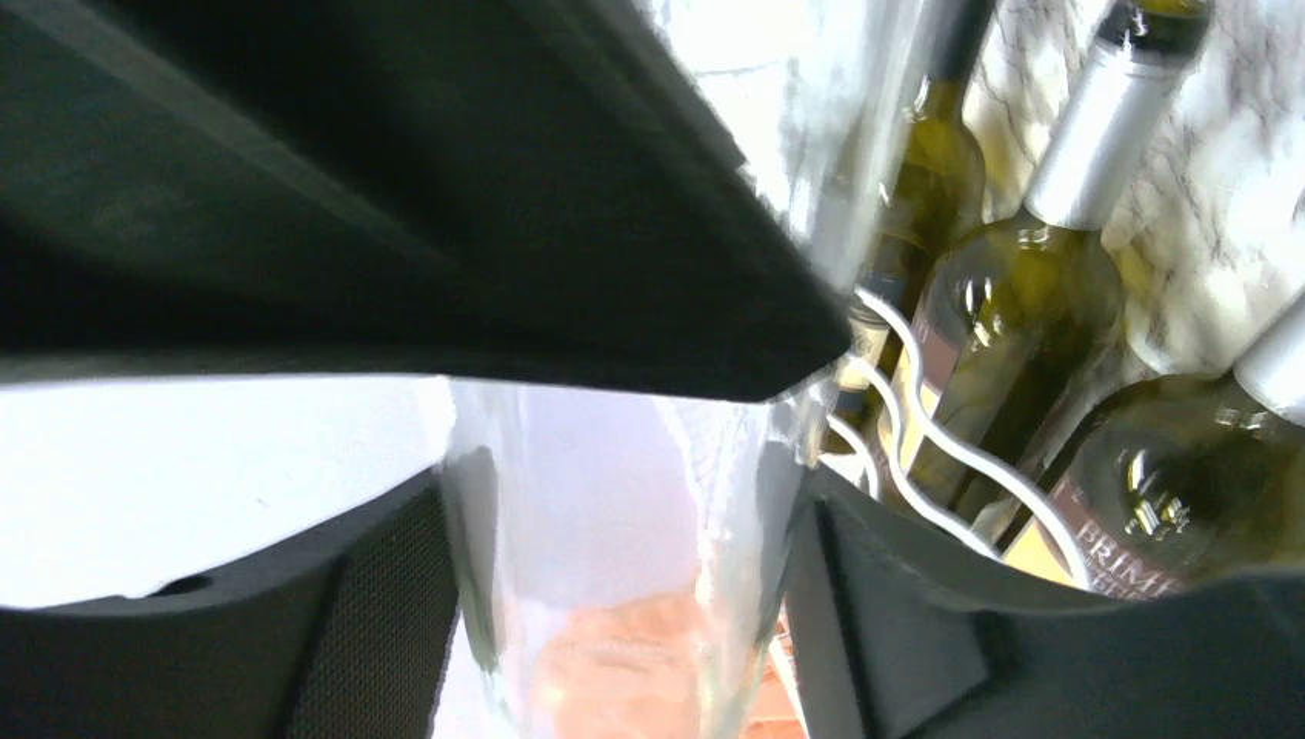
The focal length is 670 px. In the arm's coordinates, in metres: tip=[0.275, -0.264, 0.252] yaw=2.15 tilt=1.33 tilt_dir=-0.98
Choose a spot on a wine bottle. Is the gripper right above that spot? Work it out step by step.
Wine bottle: pixel (1176, 476)
Spot straight below the gripper: (1258, 326)
Gap right in the picture ≈ 0.020 m (measured parallel to the ground, though from here the point appears left of the landing spot)
Gap up in the picture ≈ -0.041 m
Picture right, in the arm's axes = (cos(yaw), sin(yaw)) = (cos(2.15), sin(2.15)) = (-0.547, 0.837)
Picture up, in the arm's axes = (-sin(yaw), cos(yaw)) = (-0.837, -0.547)
Move = gap right × picture right + gap up × picture up = 0.020 × (-0.547, 0.837) + (-0.041) × (-0.837, -0.547) = (0.023, 0.039) m
New position = tip + move = (0.275, -0.264) + (0.023, 0.039) = (0.298, -0.225) m
Length of the move = √(0.023² + 0.039²) = 0.045 m
Lined up (within 0.02 m)? 0.045 ≥ 0.02, so no
